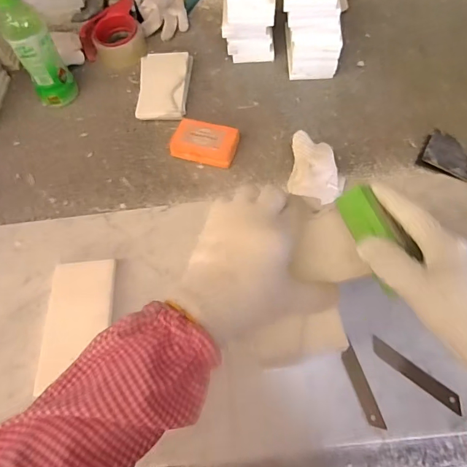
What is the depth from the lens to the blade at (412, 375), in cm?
43.3
